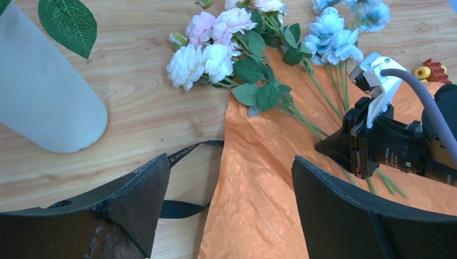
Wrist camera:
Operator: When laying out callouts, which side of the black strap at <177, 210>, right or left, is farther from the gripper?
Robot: left
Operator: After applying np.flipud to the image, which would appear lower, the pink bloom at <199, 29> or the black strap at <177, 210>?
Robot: the pink bloom
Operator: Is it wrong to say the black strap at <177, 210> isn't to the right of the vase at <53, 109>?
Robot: yes
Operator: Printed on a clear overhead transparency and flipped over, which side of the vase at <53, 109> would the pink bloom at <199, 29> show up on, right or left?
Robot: left
